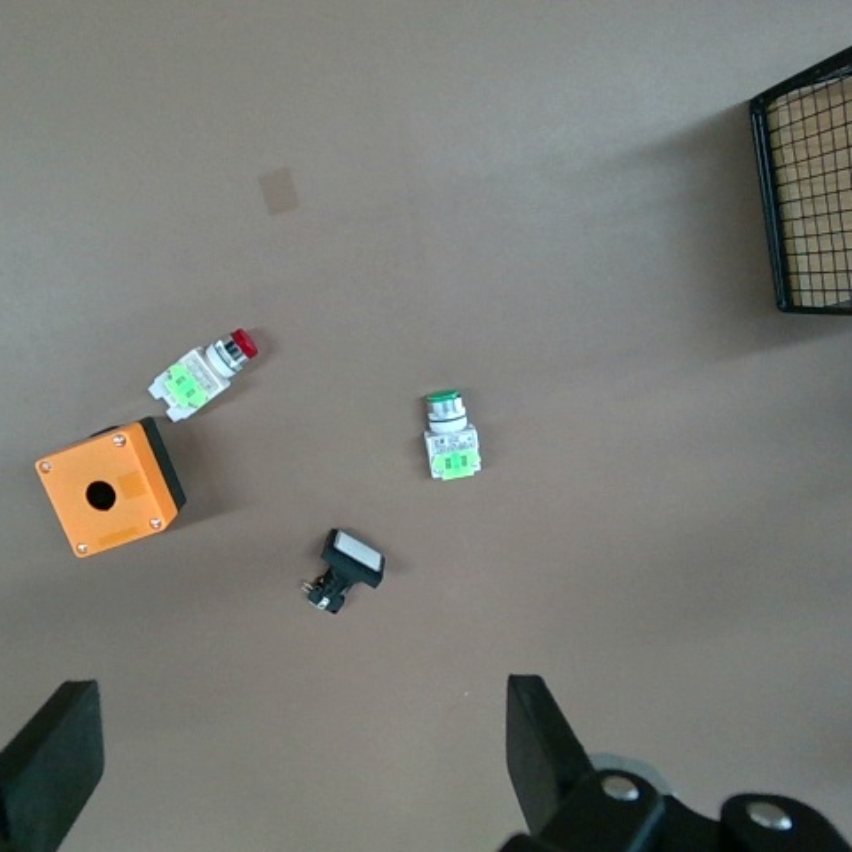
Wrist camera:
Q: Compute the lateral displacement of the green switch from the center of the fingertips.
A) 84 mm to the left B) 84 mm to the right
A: B) 84 mm to the right
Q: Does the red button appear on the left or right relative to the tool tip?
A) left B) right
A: A) left
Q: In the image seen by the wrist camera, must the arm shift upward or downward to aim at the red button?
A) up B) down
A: A) up
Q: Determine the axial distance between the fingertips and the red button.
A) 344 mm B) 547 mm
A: A) 344 mm
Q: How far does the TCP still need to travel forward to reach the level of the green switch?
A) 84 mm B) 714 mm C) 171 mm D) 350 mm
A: D) 350 mm
